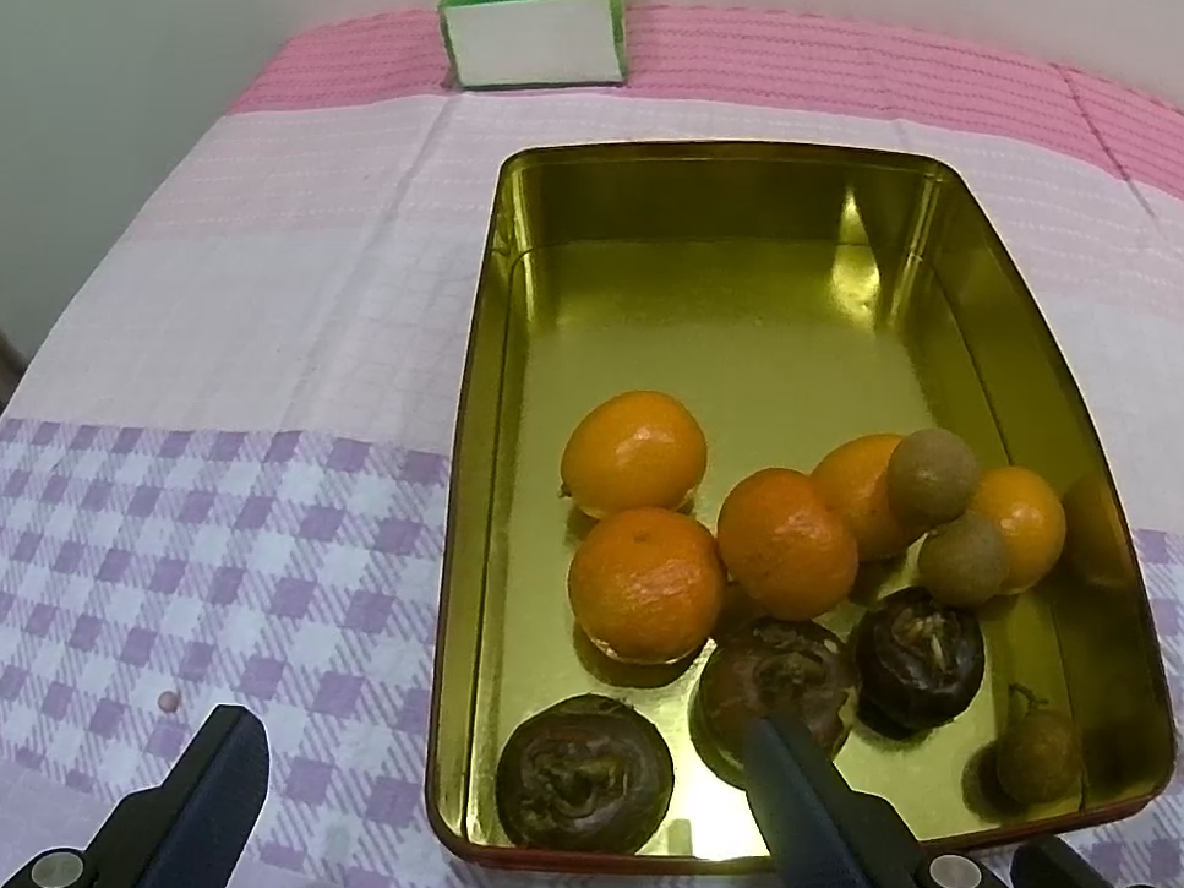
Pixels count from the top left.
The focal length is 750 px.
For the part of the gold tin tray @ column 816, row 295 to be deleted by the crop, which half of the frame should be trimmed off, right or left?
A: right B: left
A
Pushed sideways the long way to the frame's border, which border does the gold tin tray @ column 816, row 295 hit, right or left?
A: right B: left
B
